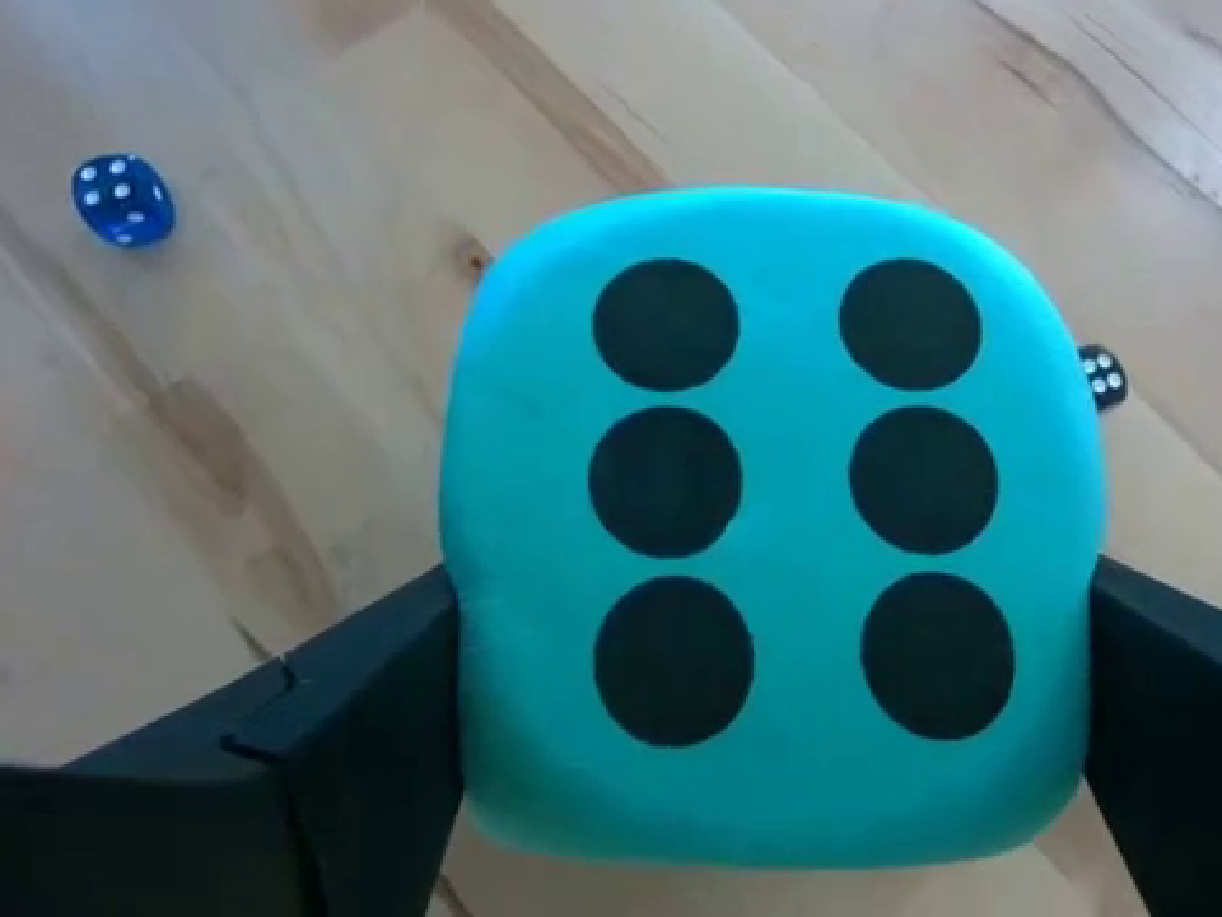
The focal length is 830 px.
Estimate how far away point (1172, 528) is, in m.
0.179
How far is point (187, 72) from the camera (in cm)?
19.5
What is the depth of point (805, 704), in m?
0.086
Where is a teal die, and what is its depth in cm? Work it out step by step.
Pixel: (772, 520)
Edge pixels: (764, 867), (777, 190)
Span in pixels = sqrt((777 - 764)^2 + (867 - 190)^2) = 677 px
Real span: about 7.7 cm
Depth = focal length * real span / span in pixels = 830 * 7.7 / 677 = 9.4 cm
